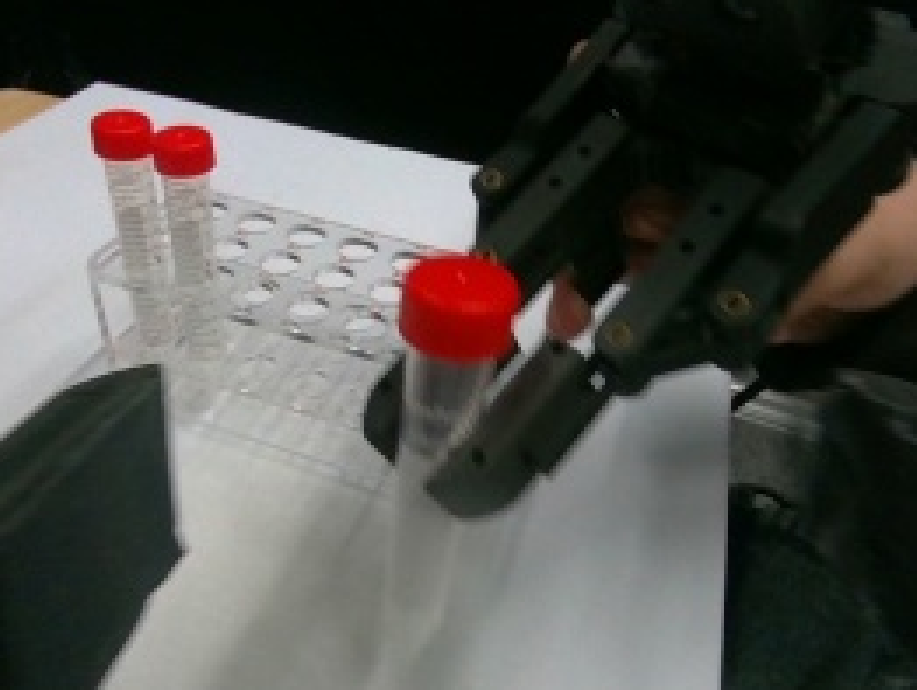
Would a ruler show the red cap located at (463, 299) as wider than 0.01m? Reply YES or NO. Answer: YES
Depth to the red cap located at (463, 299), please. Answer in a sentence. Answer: The z-distance from the camera to the red cap located at (463, 299) is 0.132m.
